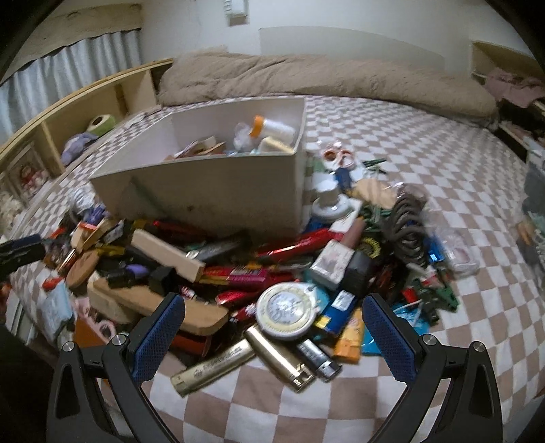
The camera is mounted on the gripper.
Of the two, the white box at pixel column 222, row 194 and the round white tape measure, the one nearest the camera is the round white tape measure.
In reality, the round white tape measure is five centimetres wide.
